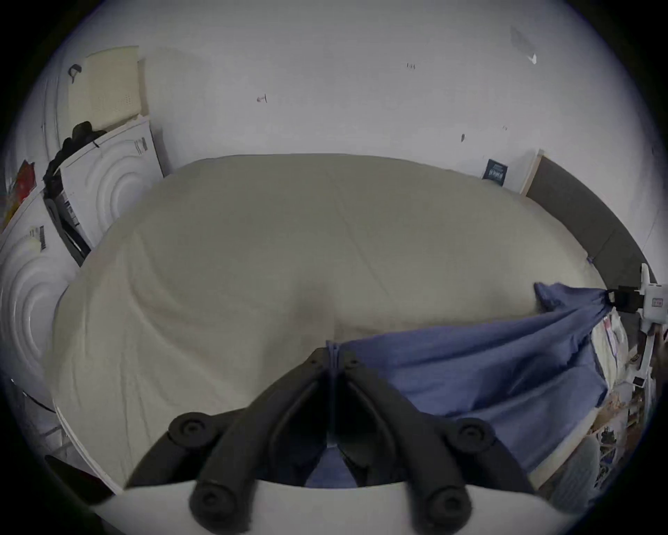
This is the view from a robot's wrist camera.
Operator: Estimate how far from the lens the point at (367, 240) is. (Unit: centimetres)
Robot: approximately 34.7 centimetres
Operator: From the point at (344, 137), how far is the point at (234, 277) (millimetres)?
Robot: approximately 821 millimetres
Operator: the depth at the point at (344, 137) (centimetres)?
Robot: approximately 78.0 centimetres
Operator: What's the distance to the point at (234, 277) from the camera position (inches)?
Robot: approximately 10.7 inches
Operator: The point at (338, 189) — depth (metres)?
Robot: approximately 0.491 metres
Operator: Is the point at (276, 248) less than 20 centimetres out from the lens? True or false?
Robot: false
